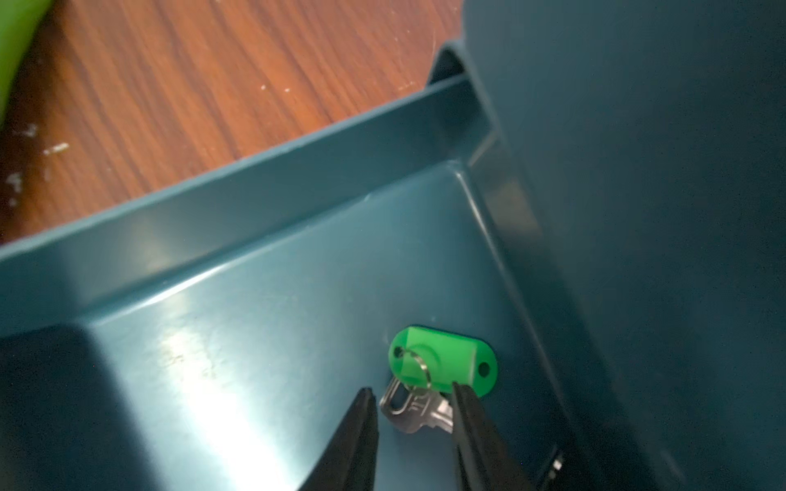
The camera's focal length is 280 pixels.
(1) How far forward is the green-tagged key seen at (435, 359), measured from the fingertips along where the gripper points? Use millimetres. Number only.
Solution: 27
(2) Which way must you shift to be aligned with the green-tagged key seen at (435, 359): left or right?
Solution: right
